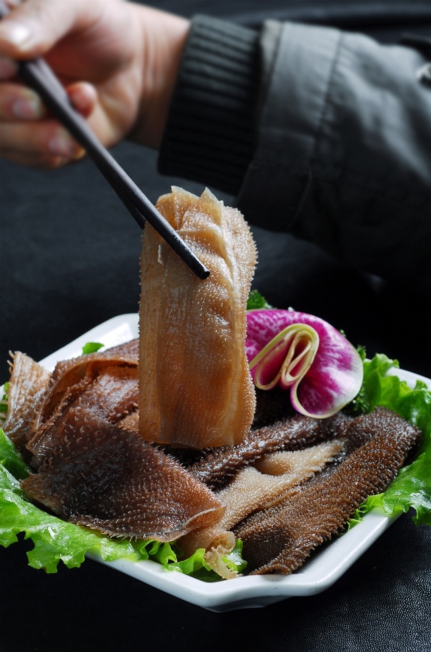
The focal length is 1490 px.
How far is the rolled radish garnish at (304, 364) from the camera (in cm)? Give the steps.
Edges: (249, 364), (362, 364)
Physical size ~ 5.5 cm
Size in pixels = 362 - 249 = 113 px
Depth = focal length * physical size / size in pixels = 1490 * 5.5 / 113 = 72.5 cm
